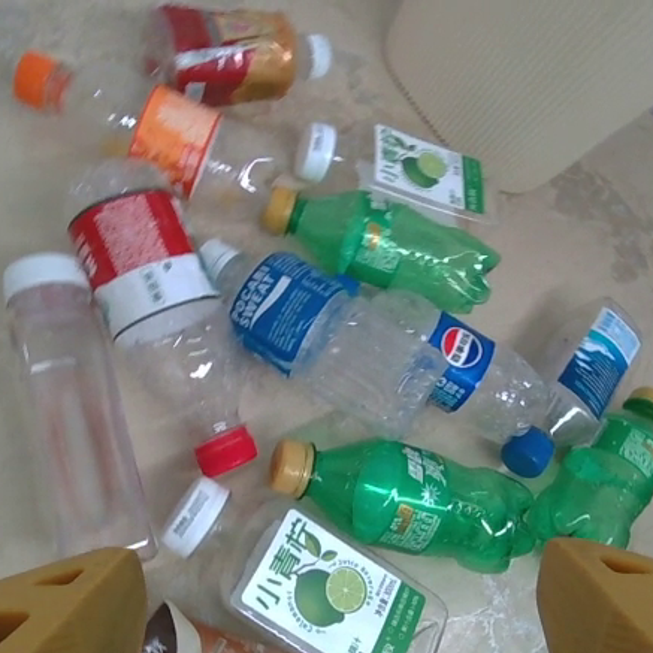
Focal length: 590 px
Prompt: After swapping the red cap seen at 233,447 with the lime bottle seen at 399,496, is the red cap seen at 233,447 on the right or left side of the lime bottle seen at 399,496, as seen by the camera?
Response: right

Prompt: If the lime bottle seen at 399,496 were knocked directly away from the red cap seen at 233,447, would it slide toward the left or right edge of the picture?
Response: right

